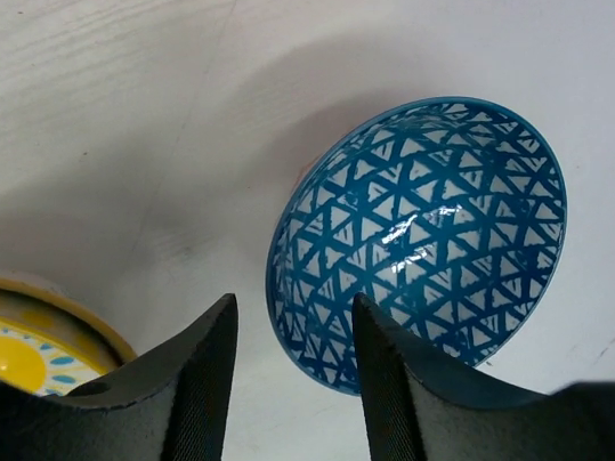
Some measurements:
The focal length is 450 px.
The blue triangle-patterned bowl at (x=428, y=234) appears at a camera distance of 195 mm.
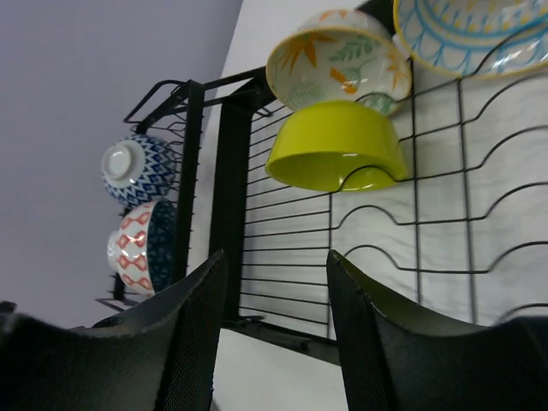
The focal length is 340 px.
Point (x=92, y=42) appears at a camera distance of 521 mm.
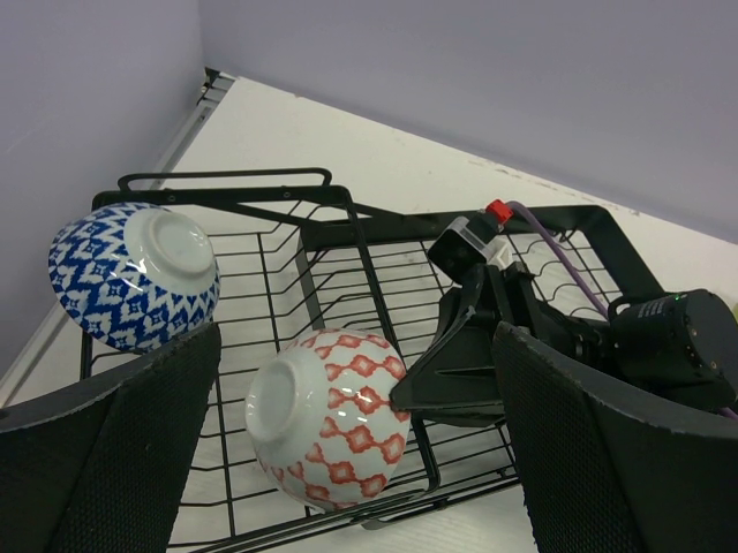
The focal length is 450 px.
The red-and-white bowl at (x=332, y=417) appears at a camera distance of 242 mm.
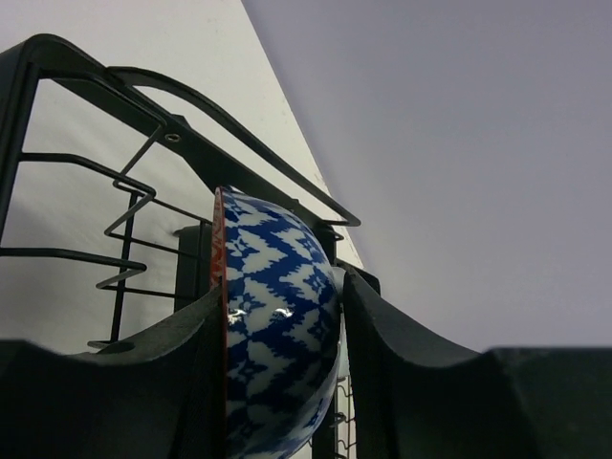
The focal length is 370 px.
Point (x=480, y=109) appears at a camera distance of 497 mm.
